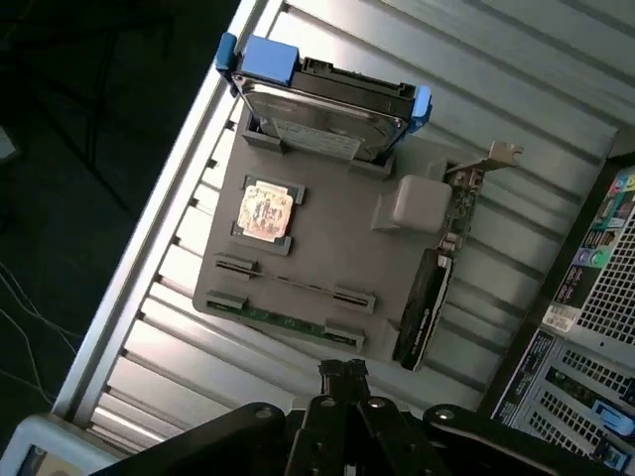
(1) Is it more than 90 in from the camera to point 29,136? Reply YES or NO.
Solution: NO.
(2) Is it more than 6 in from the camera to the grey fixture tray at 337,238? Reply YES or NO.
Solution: YES.
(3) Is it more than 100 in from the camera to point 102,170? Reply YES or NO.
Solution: NO.
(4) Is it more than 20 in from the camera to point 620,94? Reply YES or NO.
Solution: NO.
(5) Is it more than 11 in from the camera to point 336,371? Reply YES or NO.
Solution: NO.
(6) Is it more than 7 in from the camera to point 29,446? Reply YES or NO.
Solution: YES.
